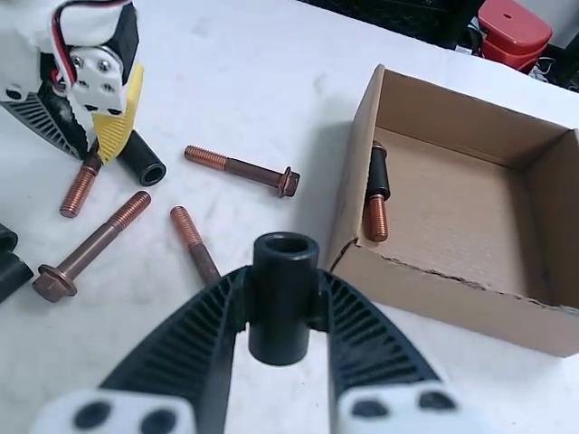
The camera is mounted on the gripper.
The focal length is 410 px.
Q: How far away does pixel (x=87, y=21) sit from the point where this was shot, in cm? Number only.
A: 15.7
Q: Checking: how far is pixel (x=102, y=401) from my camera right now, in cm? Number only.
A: 7.5
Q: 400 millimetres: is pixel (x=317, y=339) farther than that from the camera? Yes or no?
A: No
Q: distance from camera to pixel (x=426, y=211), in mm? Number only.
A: 282
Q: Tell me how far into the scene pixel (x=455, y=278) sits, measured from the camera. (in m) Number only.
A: 0.197
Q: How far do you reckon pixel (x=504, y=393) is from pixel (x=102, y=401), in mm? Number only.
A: 216
